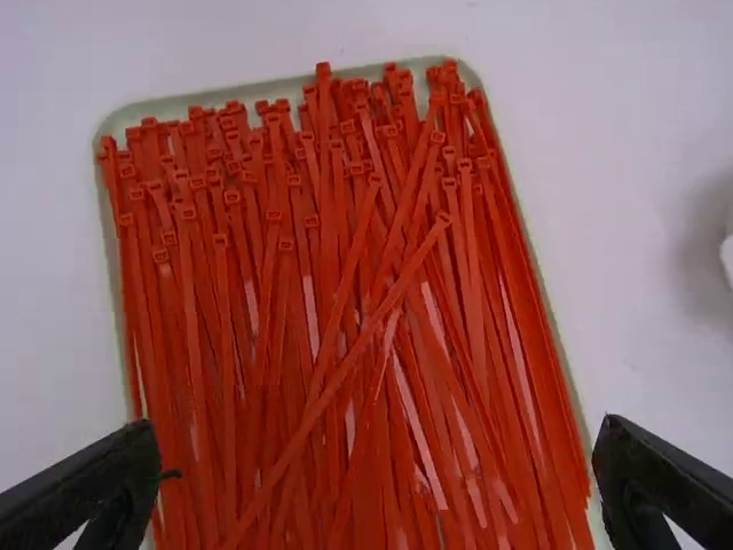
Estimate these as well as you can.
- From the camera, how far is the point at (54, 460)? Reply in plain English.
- Roughly 25.1 cm from the viewpoint.
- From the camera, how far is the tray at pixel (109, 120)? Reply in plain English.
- Roughly 28.9 cm from the viewpoint.
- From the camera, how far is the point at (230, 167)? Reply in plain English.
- Roughly 27.7 cm from the viewpoint.
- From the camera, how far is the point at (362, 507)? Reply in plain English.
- Roughly 25.0 cm from the viewpoint.
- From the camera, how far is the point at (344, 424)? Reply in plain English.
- Roughly 25.7 cm from the viewpoint.
